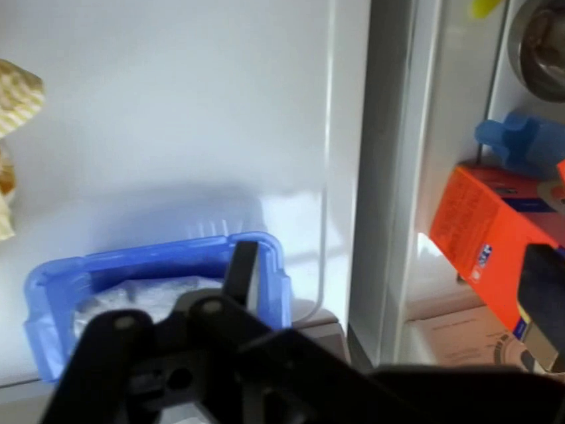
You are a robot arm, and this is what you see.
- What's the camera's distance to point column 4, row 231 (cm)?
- Somewhere near 42.6 cm.
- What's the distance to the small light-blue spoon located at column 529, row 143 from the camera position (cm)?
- I'd estimate 51.6 cm.
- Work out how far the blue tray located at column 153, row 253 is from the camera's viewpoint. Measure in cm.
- About 49.0 cm from the camera.
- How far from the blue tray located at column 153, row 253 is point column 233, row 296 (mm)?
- I'd say 384 mm.
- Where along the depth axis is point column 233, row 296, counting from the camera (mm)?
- Depth: 124 mm.
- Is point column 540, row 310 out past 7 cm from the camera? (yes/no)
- yes
